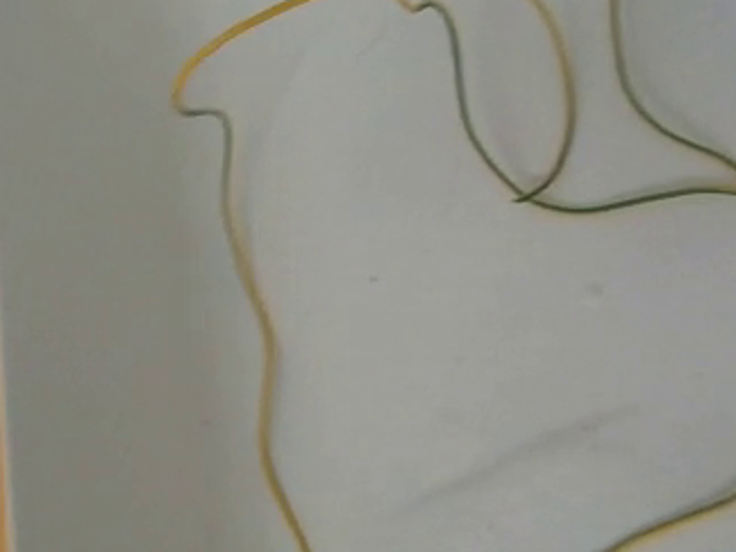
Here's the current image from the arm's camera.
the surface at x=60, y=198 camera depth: 24 cm
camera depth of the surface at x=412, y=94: 26 cm
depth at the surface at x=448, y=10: 26 cm
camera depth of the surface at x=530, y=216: 23 cm
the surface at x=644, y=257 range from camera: 21 cm
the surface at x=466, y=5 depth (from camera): 26 cm
